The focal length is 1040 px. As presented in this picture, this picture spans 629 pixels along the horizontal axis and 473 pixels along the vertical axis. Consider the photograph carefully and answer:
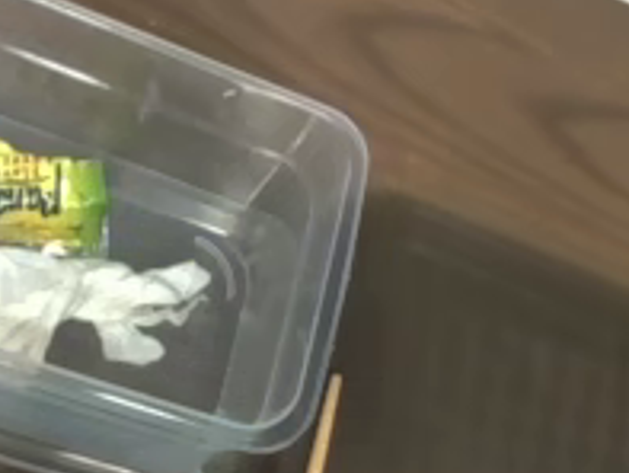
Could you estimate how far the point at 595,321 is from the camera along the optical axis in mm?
511

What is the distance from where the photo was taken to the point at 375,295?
475mm

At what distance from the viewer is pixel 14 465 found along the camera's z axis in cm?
38.4

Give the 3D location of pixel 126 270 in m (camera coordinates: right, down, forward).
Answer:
(-0.075, 0.014, 0.407)

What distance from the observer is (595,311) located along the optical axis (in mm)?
513

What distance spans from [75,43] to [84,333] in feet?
0.364

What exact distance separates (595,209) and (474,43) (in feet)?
0.358

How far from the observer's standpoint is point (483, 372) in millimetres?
477

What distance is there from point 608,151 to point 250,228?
0.218m

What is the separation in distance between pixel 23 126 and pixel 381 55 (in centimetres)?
19.5

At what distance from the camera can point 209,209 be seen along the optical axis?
454 mm

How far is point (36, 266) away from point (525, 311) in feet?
0.768

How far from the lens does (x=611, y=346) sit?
50.8 centimetres

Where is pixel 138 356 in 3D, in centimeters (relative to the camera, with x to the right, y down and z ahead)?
(-7.1, 4.8, 41.2)

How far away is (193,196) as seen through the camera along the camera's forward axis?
451 mm

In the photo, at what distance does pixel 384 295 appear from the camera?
0.477m

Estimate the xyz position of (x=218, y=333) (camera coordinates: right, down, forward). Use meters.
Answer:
(-0.041, 0.041, 0.435)

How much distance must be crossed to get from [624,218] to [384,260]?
5.71 inches
